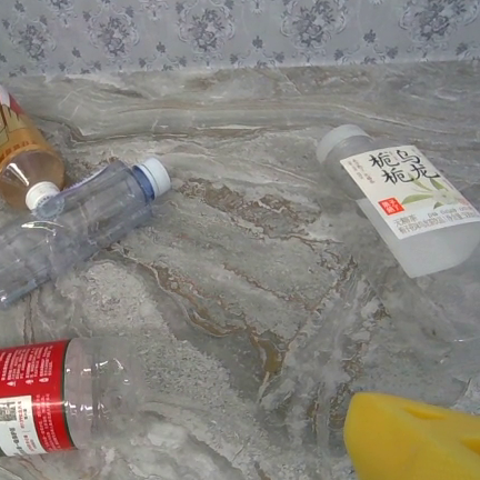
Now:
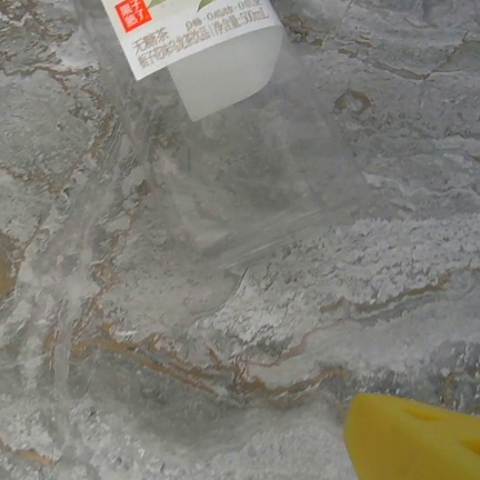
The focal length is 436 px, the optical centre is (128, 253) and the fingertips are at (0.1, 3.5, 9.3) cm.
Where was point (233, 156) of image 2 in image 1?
[445, 303]
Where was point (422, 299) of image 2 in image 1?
out of view
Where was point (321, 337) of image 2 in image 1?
out of view
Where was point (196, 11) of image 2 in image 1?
[432, 209]
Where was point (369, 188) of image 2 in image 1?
out of view
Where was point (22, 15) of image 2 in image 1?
[280, 207]
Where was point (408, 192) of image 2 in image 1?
out of view
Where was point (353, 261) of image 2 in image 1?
out of view
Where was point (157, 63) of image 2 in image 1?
[412, 232]
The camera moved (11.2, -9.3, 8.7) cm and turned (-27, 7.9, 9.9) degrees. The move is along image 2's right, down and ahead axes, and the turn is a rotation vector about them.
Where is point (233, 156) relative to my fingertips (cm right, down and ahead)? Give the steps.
Match in image 1: (445, 303)
Lens distortion: small
Without the rotation = (445, 303) rotated by (27, -7.9, -9.9) degrees = (369, 44)
Parallax in x = 369 - 233 = 136 px
Pixels from centre = 369 - 128 = 241 px
Depth = (focal length * move right - pixels from centre * move ahead) / parallax = (436 * 11.2 - 241 * 8.7) / 136 = (4883.2 - 2096.7) / 136 = 2786.5 / 136 = 20.5 cm
Right of the camera = (x - centre x) * depth / focal length = (233 - 128) * 20.5 / 436 = 4.9 cm
Down from the camera = (y - centre y) * depth / focal length = (156 - 253) * 20.5 / 436 = -4.6 cm
From the fingertips = (right, down, depth) - fingertips = (4.9, -4.6, 20.5) - (0.1, 3.5, 9.3) = (4.8, -8.1, 11.2) cm
Would the fingertips close on that exact spot? no
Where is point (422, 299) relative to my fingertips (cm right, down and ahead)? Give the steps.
Match in image 1: out of view, so can't triangulate
Estimated depth ≈ 17.7 cm
Right of the camera ≈ 12.1 cm
Down from the camera ≈ 1.9 cm
From the fingertips = (right, down, depth) - fingertips = (12.1, 1.9, 17.7) - (0.1, 3.5, 9.3) = (12.0, -1.6, 8.4) cm
Would the fingertips close on that exact spot? no
